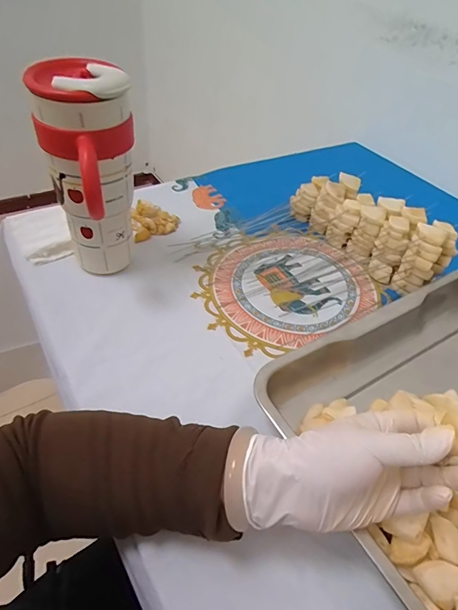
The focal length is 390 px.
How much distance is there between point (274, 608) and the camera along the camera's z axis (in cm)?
30.1

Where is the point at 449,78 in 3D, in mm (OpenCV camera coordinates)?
(410, -422, 726)

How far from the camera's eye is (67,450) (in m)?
0.30

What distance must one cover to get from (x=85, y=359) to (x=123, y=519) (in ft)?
0.65

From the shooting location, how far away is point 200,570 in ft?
1.02

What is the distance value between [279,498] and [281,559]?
3.48 inches

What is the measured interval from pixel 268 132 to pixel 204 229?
5.612 ft

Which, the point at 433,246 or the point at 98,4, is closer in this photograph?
the point at 433,246

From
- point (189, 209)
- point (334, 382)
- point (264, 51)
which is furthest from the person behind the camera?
point (264, 51)

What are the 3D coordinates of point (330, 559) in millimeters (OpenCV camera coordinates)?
(84, 210, 322)

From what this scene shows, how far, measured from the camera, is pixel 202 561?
1.031ft

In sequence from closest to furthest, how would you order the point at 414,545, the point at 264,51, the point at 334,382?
the point at 414,545
the point at 334,382
the point at 264,51

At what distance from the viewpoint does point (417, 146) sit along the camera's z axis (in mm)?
814

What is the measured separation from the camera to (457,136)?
0.75 meters

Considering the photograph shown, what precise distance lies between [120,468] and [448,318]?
0.47m

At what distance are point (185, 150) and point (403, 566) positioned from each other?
1.99m

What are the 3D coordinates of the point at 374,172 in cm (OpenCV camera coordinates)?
(31.5, -28.8, 84.7)

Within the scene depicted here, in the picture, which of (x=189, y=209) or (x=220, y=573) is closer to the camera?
(x=220, y=573)

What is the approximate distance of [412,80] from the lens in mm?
780

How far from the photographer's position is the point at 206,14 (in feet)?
5.19

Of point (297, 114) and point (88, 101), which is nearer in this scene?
point (88, 101)

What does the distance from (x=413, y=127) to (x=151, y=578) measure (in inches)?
35.04

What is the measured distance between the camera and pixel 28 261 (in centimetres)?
54.7
